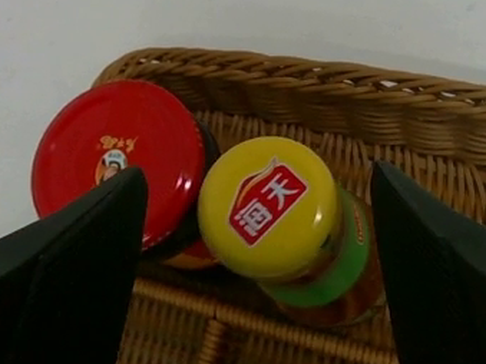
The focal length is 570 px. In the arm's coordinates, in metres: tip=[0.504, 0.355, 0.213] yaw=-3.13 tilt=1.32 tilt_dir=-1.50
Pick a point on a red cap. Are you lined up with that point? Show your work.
Red cap: at (122, 123)
Spot straight below the gripper: (257, 176)
Gap right in the image ≈ -0.061 m
Gap up in the image ≈ 0.037 m
Image right, in the arm's axes = (cos(yaw), sin(yaw)) = (cos(-3.13), sin(-3.13)) = (-1.000, -0.012)
Image up, in the arm's axes = (-sin(yaw), cos(yaw)) = (0.012, -1.000)
Move = gap right * image right + gap up * image up = -0.061 * (-1.000, -0.012) + 0.037 * (0.012, -1.000) = (0.061, -0.036) m
Goal = tip + move = (0.504, 0.355) + (0.061, -0.036) = (0.565, 0.319) m
Distance to move = sqrt(0.061^2 + (-0.036)^2) = 0.071 m
Lined up (within 0.02 m)? 0.071 >= 0.02, so no
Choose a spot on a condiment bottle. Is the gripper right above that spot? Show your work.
Condiment bottle: at (281, 224)
Spot straight below the gripper: (257, 176)
Gap right in the image ≈ 0.010 m
Gap up in the image ≈ -0.016 m
Image right, in the arm's axes = (cos(yaw), sin(yaw)) = (cos(-3.13), sin(-3.13)) = (-1.000, -0.012)
Image up, in the arm's axes = (-sin(yaw), cos(yaw)) = (0.012, -1.000)
Move = gap right * image right + gap up * image up = 0.010 * (-1.000, -0.012) + (-0.016) * (0.012, -1.000) = (-0.010, 0.016) m
Goal = tip + move = (0.504, 0.355) + (-0.010, 0.016) = (0.494, 0.371) m
Distance to move = sqrt((-0.010)^2 + 0.016^2) = 0.019 m
Lined up (within 0.02 m)? 0.019 < 0.02, so yes
